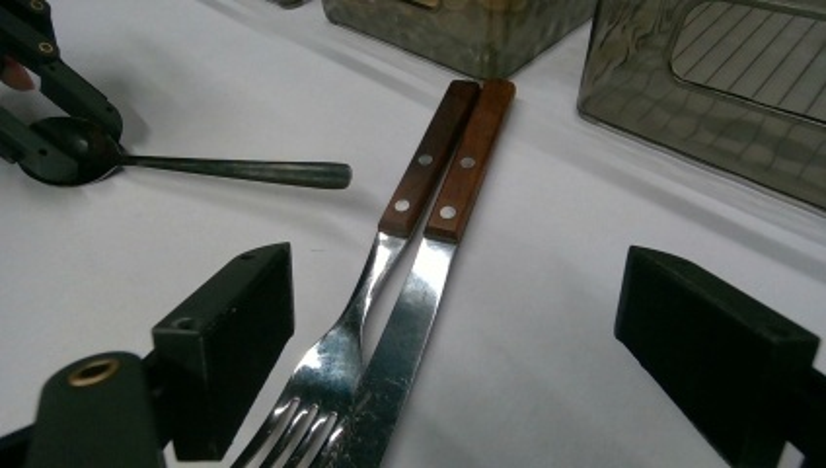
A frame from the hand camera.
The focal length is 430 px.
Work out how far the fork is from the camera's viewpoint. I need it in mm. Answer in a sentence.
The fork sits about 127mm away.
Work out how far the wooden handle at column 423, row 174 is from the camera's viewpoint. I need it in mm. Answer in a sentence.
The wooden handle at column 423, row 174 sits about 172mm away.
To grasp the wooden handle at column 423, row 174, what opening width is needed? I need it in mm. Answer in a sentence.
I'd estimate 14mm.
